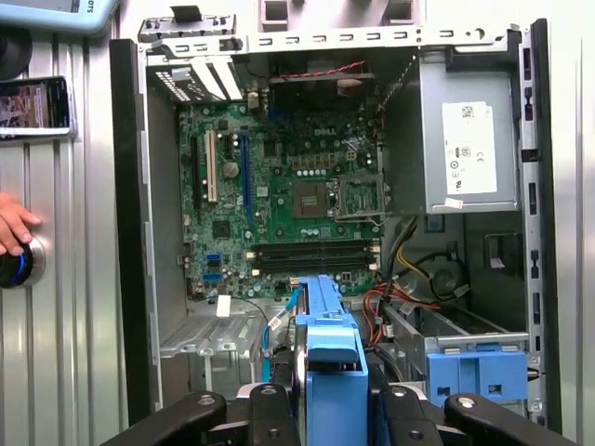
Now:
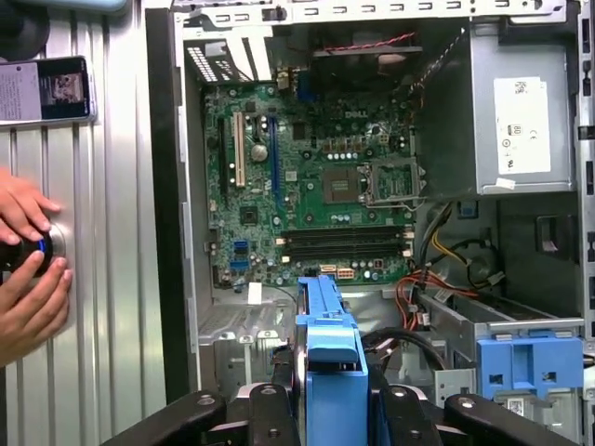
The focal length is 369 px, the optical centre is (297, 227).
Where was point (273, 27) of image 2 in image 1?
[231, 56]
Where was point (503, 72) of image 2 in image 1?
[451, 98]
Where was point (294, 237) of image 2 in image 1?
[264, 250]
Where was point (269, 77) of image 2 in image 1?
[240, 97]
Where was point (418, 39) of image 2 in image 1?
[371, 66]
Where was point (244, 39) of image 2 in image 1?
[208, 64]
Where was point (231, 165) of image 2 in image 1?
[203, 181]
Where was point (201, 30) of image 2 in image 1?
[165, 57]
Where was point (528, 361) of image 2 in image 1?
[475, 374]
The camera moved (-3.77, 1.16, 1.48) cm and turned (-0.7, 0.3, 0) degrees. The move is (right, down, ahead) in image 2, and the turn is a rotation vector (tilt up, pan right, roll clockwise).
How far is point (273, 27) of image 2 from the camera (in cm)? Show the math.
Same point in image 1: (231, 56)
Lens distortion: small
Without the rotation = (231, 56) rotated by (0.7, -0.3, 0) degrees = (229, 50)
Parallax in x = 229 - 273 = -44 px
Pixels from centre = 229 - 297 = -68 px
Depth = (focal length * move right - pixels from centre * move ahead) / parallax = (369 * (-3.77) - (-68) * 1.48) / (-44) = (-1391.13 - (-100.64)) / (-44) = -1290.49 / (-44) = 29.3 cm
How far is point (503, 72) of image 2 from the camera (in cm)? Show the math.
Same point in image 1: (451, 98)
Lens distortion: small
Without the rotation = (451, 98) rotated by (0.7, -0.3, 0) degrees = (449, 93)
Parallax in x = 449 - 503 = -54 px
Pixels from centre = 449 - 297 = 152 px
Depth = (focal length * move right - pixels from centre * move ahead) / parallax = (369 * (-3.77) - 152 * 1.48) / (-54) = (-1391.13 - 224.96) / (-54) = -1616.09 / (-54) = 29.9 cm
